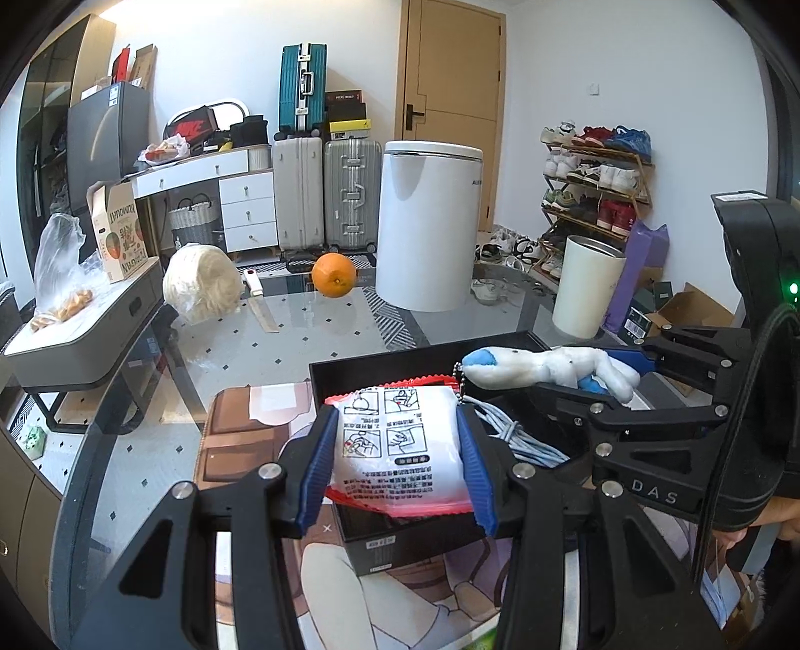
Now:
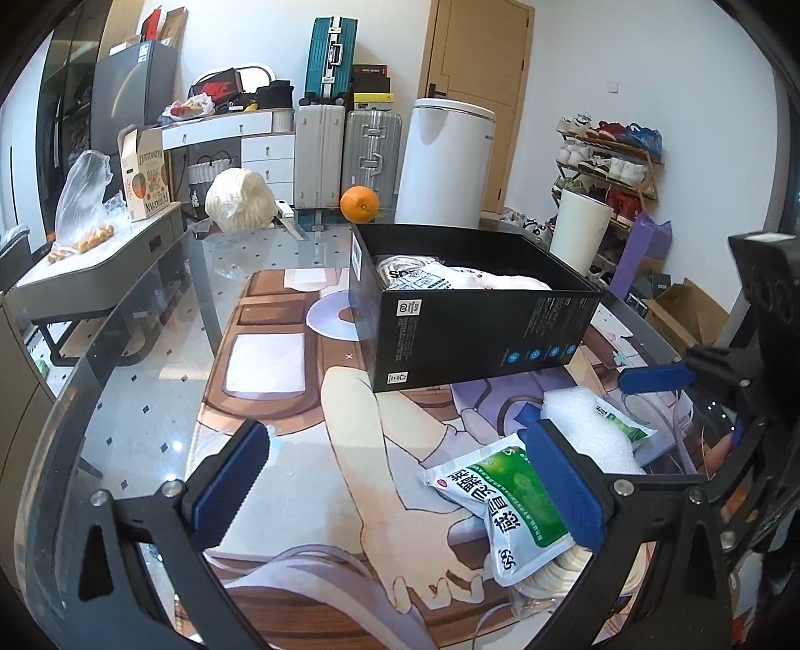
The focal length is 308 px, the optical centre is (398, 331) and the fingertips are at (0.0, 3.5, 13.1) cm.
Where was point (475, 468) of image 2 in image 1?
out of view
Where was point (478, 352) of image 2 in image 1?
[467, 532]
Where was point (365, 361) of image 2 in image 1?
[346, 535]
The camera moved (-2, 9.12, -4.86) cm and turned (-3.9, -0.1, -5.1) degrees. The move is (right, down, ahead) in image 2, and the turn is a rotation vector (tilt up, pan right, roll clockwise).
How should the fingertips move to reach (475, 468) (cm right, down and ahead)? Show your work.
In image 1: out of view, so can't triangulate
Depth ≈ 14.4 cm
Right of the camera ≈ 4.0 cm
Down from the camera ≈ 7.1 cm
Offset = (right, down, depth) − fingertips = (4.0, 7.1, 14.4) − (0.0, 3.5, 13.1) = (4.0, 3.6, 1.3) cm
Between the fingers? no
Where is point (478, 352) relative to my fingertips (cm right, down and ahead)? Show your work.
In image 1: (467, 532)
Lens distortion: too large to triangulate
Depth ≈ 19.5 cm
Right of the camera = (x − centre x) × depth / focal length = (478 − 398) × 19.5 / 308 = 5.1 cm
Down from the camera = (y − centre y) × depth / focal length = (352 − 331) × 19.5 / 308 = 1.3 cm
Offset = (right, down, depth) − fingertips = (5.1, 1.3, 19.5) − (0.0, 3.5, 13.1) = (5.1, -2.2, 6.4) cm
Between the fingers? no
